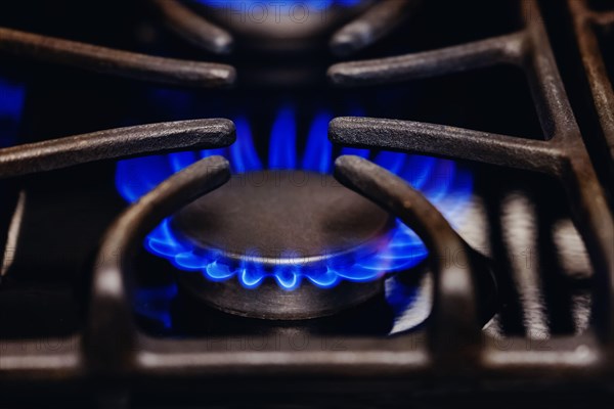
The physical width of the grate bar at (119, 255) comes out to 10 mm.
The physical width of the burner cap at (282, 240) comes out to 71 mm.
The longest measurement of the burner base at (280, 299) is around 68 mm.
